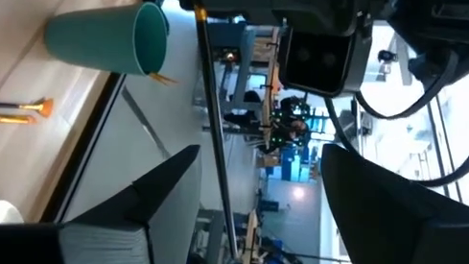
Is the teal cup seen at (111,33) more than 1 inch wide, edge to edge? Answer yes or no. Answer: yes
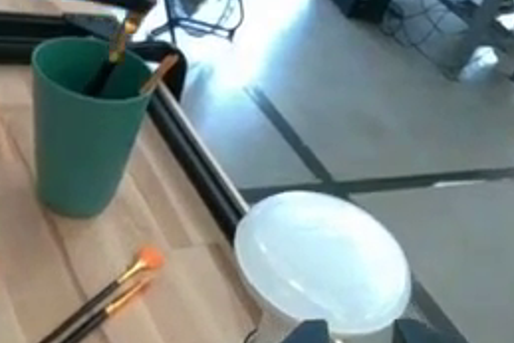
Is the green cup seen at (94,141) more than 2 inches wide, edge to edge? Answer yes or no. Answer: yes
